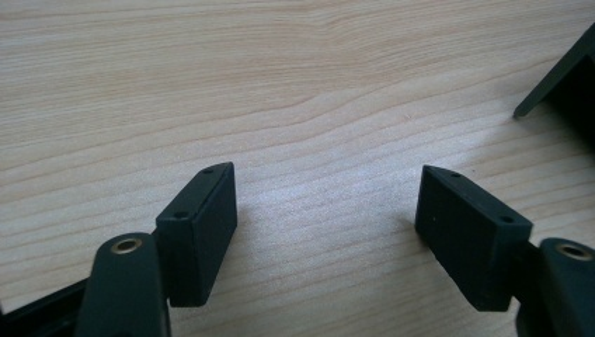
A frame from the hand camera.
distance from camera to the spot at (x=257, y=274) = 10.1 cm
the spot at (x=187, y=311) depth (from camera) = 9.6 cm
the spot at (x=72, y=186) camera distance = 11.5 cm
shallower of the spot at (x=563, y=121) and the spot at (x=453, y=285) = the spot at (x=453, y=285)
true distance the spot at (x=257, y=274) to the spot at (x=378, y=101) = 9.0 cm
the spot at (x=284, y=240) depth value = 10.7 cm
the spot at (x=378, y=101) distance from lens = 13.8 cm
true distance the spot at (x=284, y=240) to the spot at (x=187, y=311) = 3.8 cm
